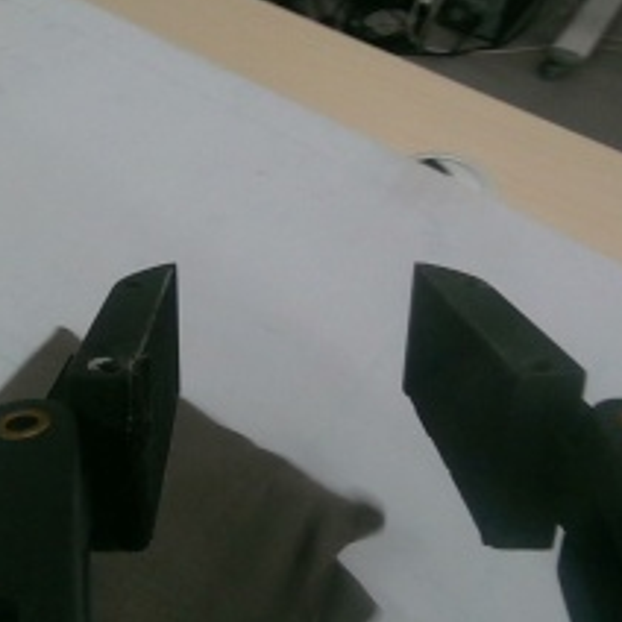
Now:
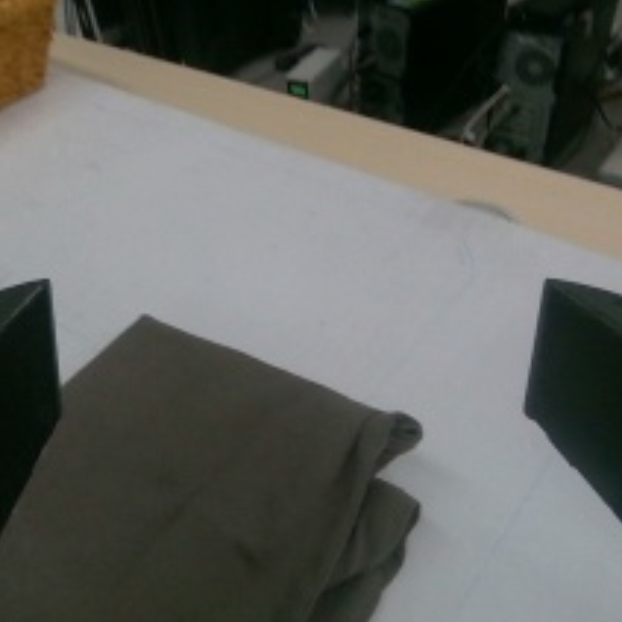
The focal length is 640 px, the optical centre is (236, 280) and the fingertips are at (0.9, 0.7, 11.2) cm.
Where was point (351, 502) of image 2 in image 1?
[301, 605]
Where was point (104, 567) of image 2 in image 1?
out of view
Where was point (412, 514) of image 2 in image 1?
[367, 613]
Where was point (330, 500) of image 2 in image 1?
[278, 606]
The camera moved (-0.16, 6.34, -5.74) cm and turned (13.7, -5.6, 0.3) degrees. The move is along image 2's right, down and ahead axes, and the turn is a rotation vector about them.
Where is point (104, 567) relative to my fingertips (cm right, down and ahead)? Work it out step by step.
Same point in image 1: out of view, so can't triangulate
Estimated depth: about 23.7 cm
Right of the camera = (x - centre x) * depth / focal length = (104 - 236) * 23.7 / 640 = -4.9 cm
Down from the camera = (y - centre y) * depth / focal length = (567 - 280) * 23.7 / 640 = 10.6 cm
From the fingertips = (right, down, depth) - fingertips = (-4.9, 10.6, 23.7) - (0.9, 0.7, 11.2) = (-5.8, 9.9, 12.5) cm
Between the fingers? no
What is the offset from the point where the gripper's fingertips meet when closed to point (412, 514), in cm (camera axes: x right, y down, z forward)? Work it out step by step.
Same point in image 1: (367, 613)
Lens distortion: small
Without the rotation = (367, 613) rotated by (-13.7, 5.6, -0.3) degrees = (467, 853)
Shift in y = 853 - 514 = 339 px
Pixels from centre = 853 - 280 = 573 px
Depth = (focal length * move down - pixels from centre * move ahead) / shift = (640 * 6.34 - 573 * (-5.74)) / 339 = (4057.6 - (-3289.02)) / 339 = 7346.62 / 339 = 21.7 cm
Right of the camera = (x - centre x) * depth / focal length = (412 - 236) * 21.7 / 640 = 6.0 cm
Down from the camera = (y - centre y) * depth / focal length = (514 - 280) * 21.7 / 640 = 7.9 cm
From the fingertips = (right, down, depth) - fingertips = (6.0, 7.9, 21.7) - (0.9, 0.7, 11.2) = (5.1, 7.2, 10.5) cm
Between the fingers? no
